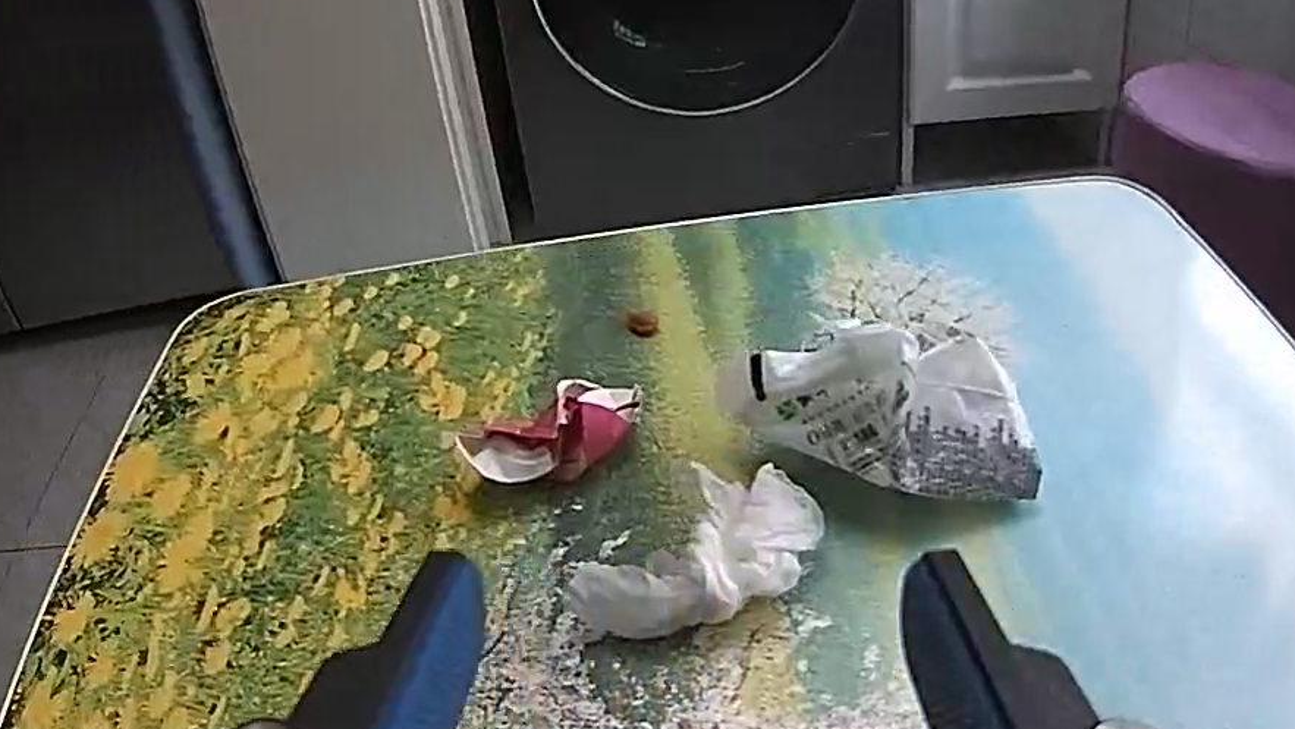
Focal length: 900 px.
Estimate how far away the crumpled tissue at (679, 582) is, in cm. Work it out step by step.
True span ≈ 8.1 cm
Endpoints: (616, 639), (794, 481)
Span in the image = √((794 - 616)² + (639 - 481)²) = 238 px
Distance = focal length · true span / span in the image = 900 · 8.1 / 238 = 30.6 cm
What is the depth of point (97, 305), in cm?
131.3
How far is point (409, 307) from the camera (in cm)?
46.5
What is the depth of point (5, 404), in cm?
122.9
